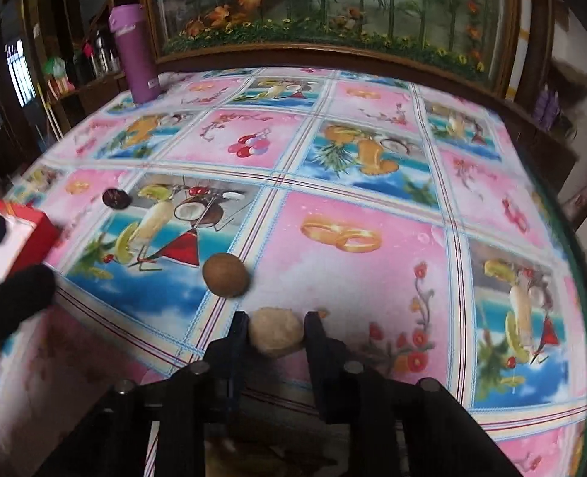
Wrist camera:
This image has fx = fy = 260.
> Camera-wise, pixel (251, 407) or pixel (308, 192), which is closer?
Pixel (251, 407) sits closer.
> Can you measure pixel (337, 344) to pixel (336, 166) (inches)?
My estimate is 6.4 inches.
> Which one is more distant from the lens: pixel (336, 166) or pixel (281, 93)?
Probably pixel (281, 93).
